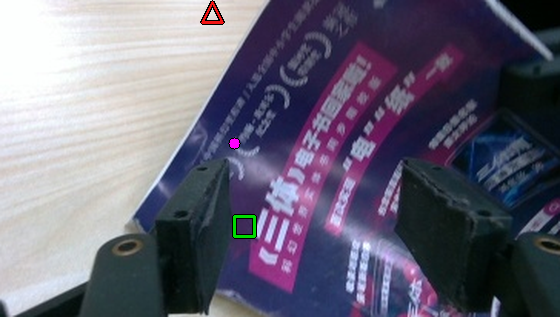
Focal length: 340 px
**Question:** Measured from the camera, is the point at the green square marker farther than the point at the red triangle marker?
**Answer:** Nope

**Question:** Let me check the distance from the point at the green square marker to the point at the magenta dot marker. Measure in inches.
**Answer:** 1.7 inches

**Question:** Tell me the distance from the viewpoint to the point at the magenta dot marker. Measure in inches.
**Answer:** 7.1 inches

